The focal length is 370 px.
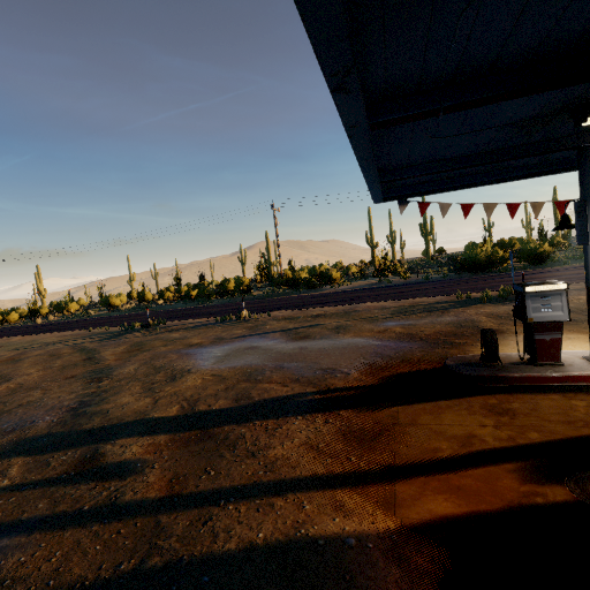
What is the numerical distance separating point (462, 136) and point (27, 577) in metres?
7.78

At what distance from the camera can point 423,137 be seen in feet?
18.8

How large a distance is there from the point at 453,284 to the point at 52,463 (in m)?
21.2

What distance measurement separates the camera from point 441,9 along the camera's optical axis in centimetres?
269

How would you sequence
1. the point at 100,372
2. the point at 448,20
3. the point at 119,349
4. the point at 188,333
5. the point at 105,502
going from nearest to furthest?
1. the point at 448,20
2. the point at 105,502
3. the point at 100,372
4. the point at 119,349
5. the point at 188,333

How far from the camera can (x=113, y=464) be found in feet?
17.6

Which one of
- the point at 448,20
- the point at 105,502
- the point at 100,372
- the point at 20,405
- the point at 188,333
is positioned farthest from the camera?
the point at 188,333

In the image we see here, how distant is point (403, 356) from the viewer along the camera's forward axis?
31.1 ft

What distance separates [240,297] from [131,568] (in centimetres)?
2976

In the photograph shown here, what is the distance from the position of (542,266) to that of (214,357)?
24675mm

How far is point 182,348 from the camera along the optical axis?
45.5 feet

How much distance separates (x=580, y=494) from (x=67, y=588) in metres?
5.00

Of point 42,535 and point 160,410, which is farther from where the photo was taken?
point 160,410

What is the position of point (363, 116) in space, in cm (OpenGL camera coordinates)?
(67, 177, -371)

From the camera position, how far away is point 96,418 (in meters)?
7.37

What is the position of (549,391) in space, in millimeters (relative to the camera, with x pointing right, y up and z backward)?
(4251, -1624, -6516)

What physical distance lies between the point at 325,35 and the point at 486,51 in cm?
196

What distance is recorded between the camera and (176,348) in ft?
45.9

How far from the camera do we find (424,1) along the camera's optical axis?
101 inches

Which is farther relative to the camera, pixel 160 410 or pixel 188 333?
pixel 188 333

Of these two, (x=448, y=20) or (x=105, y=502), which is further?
(x=105, y=502)

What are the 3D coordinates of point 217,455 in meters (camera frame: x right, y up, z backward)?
(-1.16, -2.36, -5.38)

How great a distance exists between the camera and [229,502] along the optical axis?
4.24 metres
